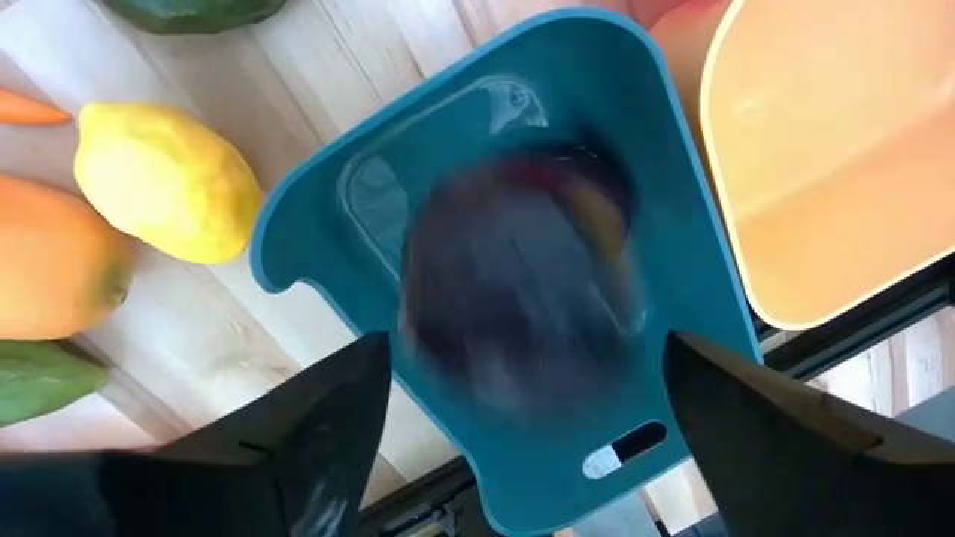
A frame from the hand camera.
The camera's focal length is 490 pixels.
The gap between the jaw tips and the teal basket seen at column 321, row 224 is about 12.8 cm.
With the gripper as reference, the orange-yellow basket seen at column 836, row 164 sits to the right.
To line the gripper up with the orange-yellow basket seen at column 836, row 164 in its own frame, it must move 1.7 cm up.
